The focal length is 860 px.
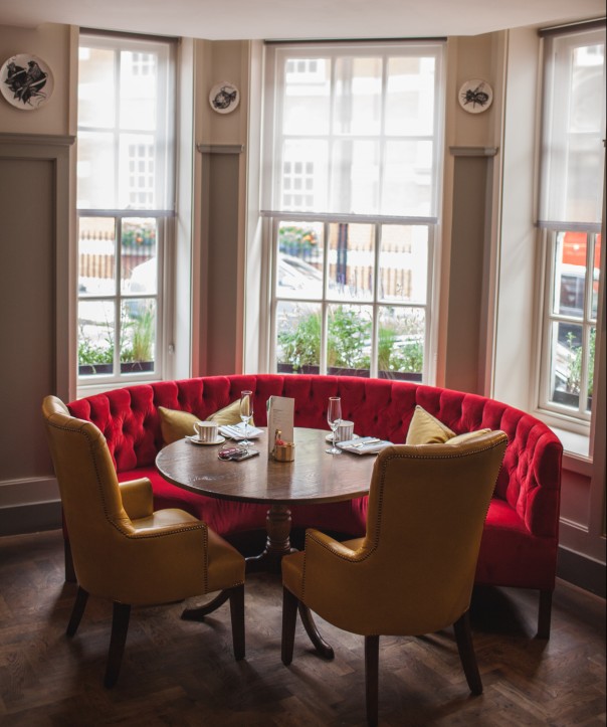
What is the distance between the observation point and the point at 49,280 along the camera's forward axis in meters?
4.75

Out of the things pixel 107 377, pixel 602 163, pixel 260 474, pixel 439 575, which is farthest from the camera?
pixel 107 377

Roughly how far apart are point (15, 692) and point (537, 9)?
3583mm

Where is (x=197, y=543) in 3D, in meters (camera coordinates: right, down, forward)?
(-0.41, 0.69, 3.32)

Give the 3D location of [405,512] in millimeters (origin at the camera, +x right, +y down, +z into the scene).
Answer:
(340, 496, 2867)

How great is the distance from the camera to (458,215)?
16.0 ft

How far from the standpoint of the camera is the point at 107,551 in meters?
3.25

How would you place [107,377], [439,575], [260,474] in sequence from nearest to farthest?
[439,575] → [260,474] → [107,377]

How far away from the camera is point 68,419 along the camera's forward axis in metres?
3.21

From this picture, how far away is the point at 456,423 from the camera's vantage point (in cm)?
457

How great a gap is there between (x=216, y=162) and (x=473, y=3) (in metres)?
1.84

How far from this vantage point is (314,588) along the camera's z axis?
3.18 metres

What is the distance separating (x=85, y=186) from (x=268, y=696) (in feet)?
10.2

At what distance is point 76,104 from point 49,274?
932 millimetres

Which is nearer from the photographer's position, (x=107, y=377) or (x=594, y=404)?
(x=594, y=404)

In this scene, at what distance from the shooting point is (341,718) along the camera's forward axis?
3.05 meters

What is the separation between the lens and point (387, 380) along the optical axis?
491cm

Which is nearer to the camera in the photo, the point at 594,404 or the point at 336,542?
the point at 336,542

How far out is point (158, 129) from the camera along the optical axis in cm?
516

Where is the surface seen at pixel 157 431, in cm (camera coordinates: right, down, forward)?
(-78, 37, 460)

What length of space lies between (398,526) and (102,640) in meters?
1.48

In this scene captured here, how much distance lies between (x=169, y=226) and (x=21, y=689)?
293cm

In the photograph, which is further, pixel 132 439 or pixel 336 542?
pixel 132 439
